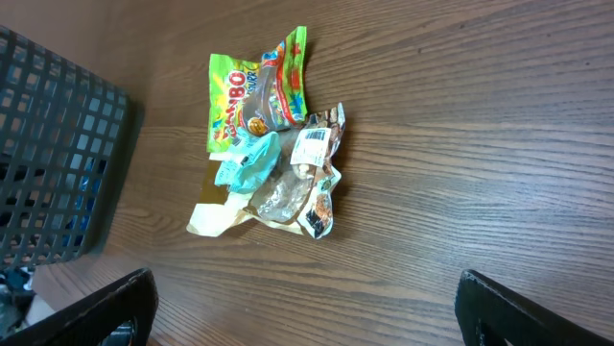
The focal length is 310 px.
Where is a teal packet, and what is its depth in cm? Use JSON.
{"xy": [244, 171], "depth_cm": 30.1}
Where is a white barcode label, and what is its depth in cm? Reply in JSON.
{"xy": [310, 145], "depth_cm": 35.0}
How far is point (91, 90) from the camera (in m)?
0.557
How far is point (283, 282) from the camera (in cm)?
37.0
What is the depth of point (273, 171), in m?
0.369
